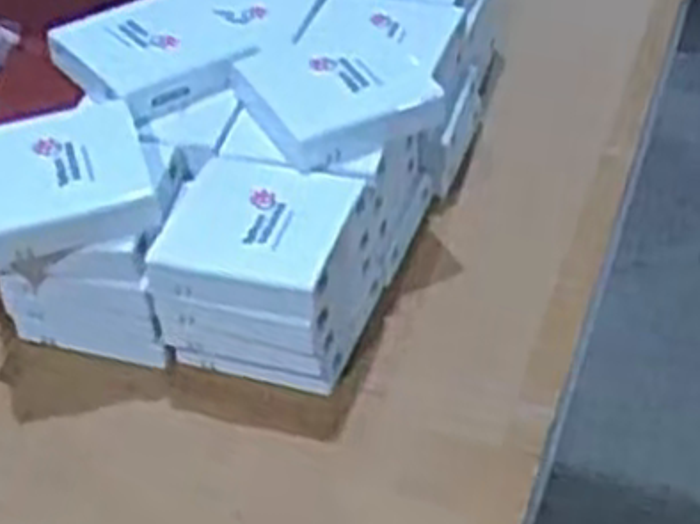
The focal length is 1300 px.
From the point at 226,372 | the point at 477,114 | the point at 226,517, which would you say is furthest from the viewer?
the point at 477,114

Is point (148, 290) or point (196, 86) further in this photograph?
point (196, 86)

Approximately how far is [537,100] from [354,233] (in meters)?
0.518

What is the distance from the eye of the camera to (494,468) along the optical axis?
62.4 centimetres

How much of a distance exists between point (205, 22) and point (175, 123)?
3.46 inches

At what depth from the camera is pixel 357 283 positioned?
674 millimetres

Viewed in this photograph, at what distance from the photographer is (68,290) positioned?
0.654m

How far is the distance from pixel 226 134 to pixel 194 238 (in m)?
0.086

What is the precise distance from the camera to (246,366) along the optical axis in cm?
66.2

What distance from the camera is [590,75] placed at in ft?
3.677

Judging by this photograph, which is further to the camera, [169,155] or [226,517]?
[169,155]

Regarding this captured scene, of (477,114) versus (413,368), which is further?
(477,114)

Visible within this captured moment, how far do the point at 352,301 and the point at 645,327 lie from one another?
1157 mm

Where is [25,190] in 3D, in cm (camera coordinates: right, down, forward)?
(-15.6, -3.4, 63.1)

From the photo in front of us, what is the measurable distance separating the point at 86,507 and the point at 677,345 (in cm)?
125.2

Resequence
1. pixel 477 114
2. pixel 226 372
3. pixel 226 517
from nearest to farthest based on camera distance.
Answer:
pixel 226 517 → pixel 226 372 → pixel 477 114

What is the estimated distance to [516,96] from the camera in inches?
44.92

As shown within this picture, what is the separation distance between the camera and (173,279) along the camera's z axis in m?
0.626

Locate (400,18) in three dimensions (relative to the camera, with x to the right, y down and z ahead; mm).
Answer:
(30, -144, 773)

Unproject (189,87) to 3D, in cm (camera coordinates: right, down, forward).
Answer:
(-8.7, -9.5, 71.1)

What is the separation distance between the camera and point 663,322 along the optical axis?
1.758 meters

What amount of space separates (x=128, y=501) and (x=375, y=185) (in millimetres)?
201

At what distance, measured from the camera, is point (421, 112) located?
671mm
